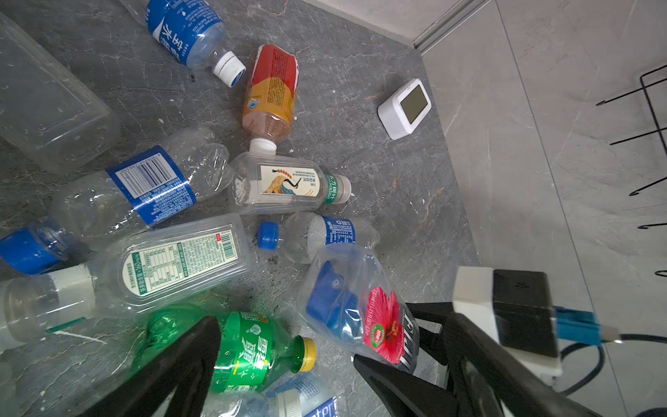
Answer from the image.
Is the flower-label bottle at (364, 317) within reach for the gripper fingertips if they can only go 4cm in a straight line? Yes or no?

No.

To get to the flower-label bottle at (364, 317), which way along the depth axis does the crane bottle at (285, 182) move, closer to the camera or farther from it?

closer

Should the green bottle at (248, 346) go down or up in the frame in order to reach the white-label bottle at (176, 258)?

up

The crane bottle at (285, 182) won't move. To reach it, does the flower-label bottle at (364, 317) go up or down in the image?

up

